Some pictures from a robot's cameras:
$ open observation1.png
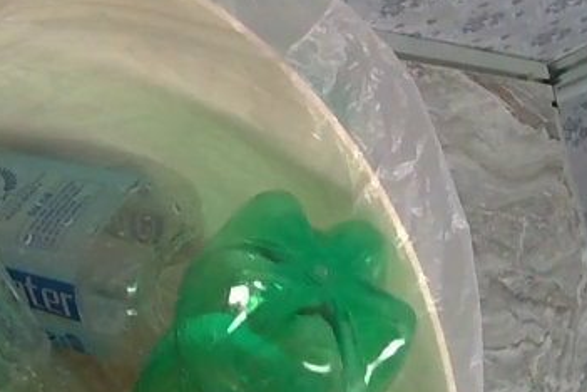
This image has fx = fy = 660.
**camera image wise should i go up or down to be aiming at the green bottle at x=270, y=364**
down

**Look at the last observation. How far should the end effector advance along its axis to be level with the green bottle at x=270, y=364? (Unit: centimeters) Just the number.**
5

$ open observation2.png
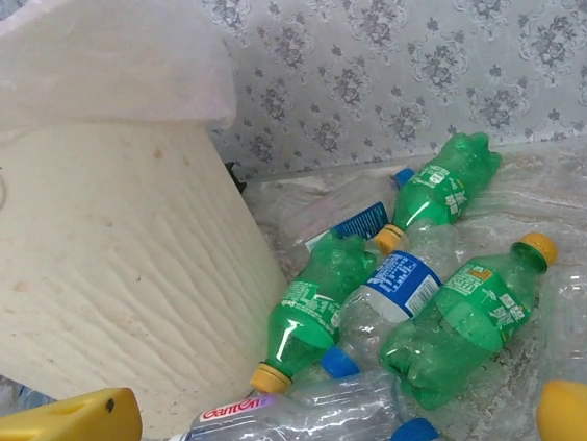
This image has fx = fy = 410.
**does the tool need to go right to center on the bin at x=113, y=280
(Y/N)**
N

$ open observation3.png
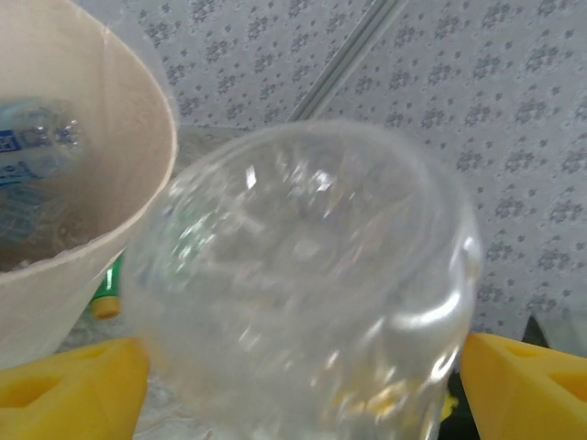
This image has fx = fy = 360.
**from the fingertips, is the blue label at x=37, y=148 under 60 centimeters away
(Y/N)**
Y

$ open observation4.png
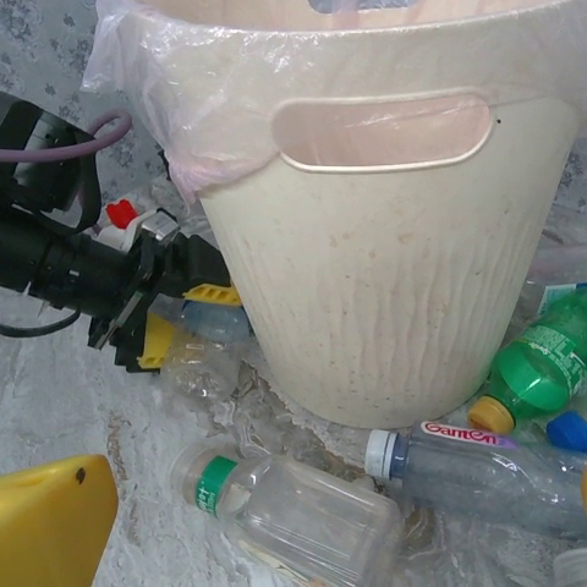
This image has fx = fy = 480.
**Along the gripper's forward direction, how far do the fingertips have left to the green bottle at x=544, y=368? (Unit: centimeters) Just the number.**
22

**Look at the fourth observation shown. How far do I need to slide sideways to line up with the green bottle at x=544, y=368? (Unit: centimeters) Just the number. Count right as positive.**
15

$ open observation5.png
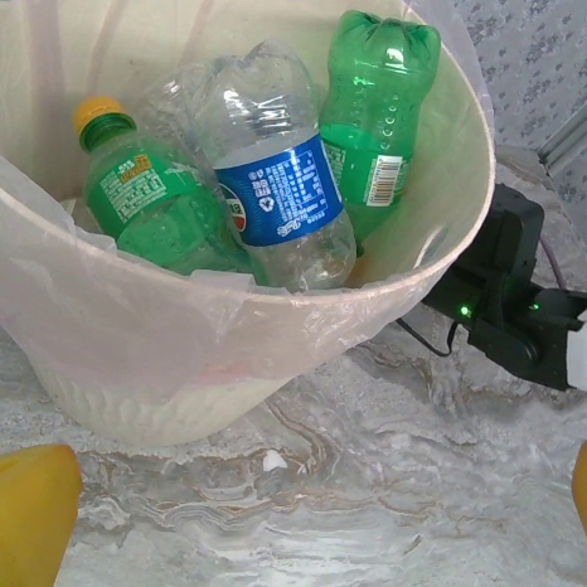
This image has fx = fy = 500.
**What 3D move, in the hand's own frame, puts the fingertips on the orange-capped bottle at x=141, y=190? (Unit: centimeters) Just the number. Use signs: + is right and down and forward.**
[-9, -1, 16]

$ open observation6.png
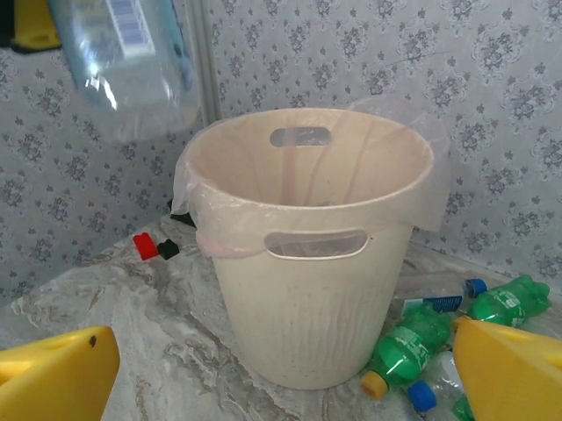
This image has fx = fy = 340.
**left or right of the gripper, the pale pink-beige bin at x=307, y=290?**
right

